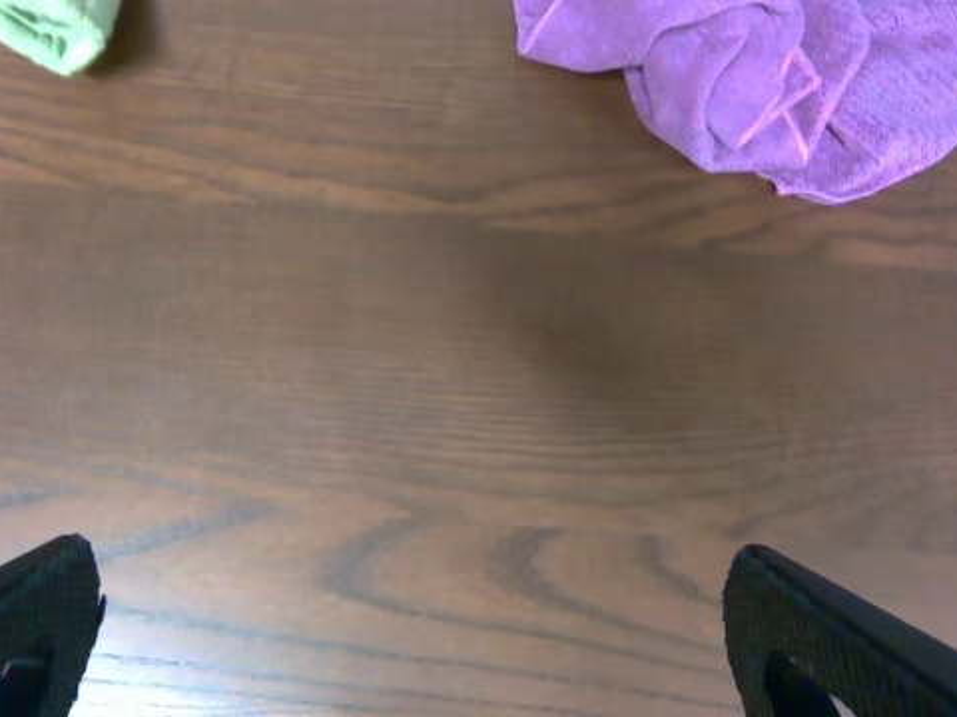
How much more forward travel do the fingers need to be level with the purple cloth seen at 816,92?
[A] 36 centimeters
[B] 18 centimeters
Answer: A
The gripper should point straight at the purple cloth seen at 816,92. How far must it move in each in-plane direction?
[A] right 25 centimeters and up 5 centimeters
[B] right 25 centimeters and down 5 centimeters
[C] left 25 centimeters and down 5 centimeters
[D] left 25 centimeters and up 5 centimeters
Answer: A
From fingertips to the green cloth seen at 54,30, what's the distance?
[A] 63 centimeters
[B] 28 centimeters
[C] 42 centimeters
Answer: C
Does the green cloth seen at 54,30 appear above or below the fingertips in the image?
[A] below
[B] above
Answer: B
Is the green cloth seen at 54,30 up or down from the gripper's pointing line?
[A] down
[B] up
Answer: B
